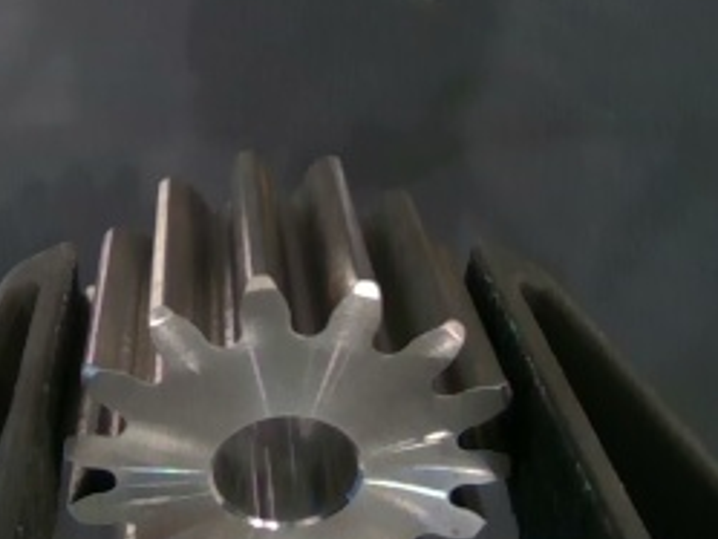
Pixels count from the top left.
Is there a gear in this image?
Yes
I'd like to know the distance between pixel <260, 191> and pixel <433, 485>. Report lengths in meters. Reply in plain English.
My estimate is 0.038 metres.
